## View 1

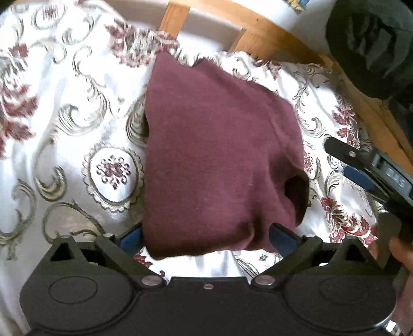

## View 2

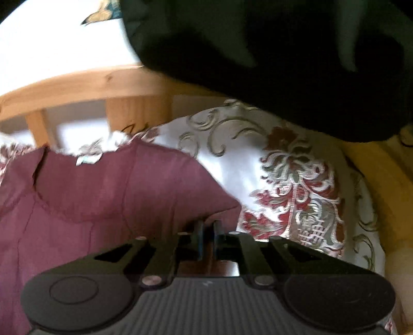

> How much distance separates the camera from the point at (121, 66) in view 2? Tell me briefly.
Looks like 24.7 centimeters.
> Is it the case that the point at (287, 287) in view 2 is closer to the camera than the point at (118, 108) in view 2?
yes
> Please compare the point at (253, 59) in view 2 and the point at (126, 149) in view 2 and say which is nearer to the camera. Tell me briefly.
It's the point at (253, 59) in view 2.
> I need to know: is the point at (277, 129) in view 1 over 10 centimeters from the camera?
yes
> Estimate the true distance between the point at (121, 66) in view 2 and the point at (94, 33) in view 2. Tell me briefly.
Around 12.1 centimeters.
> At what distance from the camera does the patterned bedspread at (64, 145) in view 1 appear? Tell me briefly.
Depth: 16.3 centimeters.
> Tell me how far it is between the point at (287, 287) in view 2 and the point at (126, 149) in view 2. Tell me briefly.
Straight line: 27.8 centimeters.
